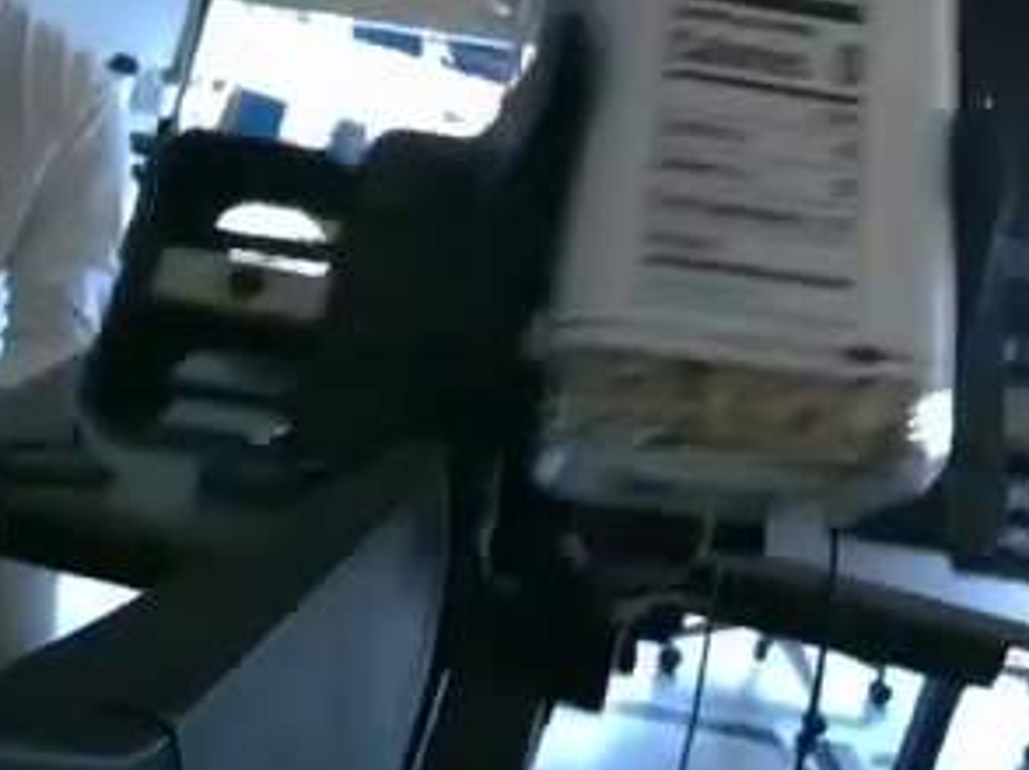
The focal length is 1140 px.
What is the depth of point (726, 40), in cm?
12.1
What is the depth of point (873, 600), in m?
0.795
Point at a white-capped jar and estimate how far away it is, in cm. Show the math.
Pixel: (747, 355)
Endpoints: (600, 79), (953, 99)
Size in pixels = sqrt((953 - 600)**2 + (99 - 79)**2) = 354 px
Actual size ~ 3.8 cm
Depth = focal length * actual size / size in pixels = 1140 * 3.8 / 354 = 12.2 cm
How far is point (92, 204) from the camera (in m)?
1.029
